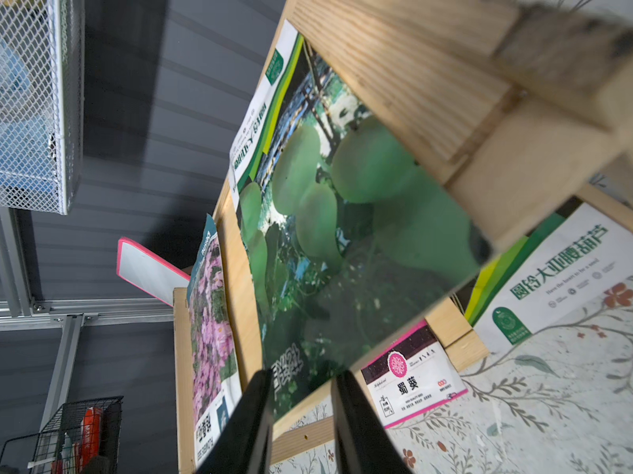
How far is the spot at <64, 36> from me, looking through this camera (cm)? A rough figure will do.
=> approximately 24 cm
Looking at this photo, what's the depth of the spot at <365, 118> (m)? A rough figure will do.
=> approximately 0.10 m
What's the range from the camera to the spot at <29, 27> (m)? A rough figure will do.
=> approximately 0.22 m
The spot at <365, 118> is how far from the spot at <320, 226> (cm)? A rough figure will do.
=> approximately 4 cm
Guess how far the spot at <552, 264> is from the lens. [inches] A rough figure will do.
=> approximately 8 in
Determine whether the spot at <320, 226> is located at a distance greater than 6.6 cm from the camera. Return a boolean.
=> true
